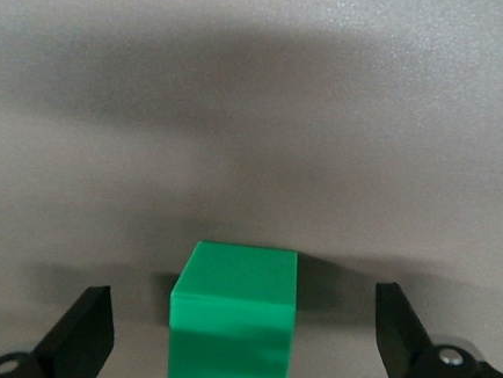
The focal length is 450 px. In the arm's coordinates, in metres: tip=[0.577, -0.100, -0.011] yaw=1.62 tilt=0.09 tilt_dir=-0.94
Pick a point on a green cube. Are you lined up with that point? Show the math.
Green cube: at (233, 334)
Going straight down, the gripper lands at: (244, 292)
Offset right in the image ≈ 0.001 m
Offset up in the image ≈ 0.009 m, after correcting for the viewing angle (in raw pixels, the point is below the landing spot)
Image right, in the arm's axes = (cos(yaw), sin(yaw)) = (cos(1.62), sin(1.62)) = (-0.049, 0.999)
Image up, in the arm's axes = (-sin(yaw), cos(yaw)) = (-0.999, -0.049)
Move = offset right × image right + offset up × image up = 0.001 × (-0.049, 0.999) + 0.009 × (-0.999, -0.049) = (-0.009, 0.001) m
Goal = tip + move = (0.577, -0.100) + (-0.009, 0.001) = (0.568, -0.099) m
Length of the move = √((-0.009)² + 0.001²) = 0.009 m
Lined up (within 0.02 m)? 0.009 < 0.02, so yes
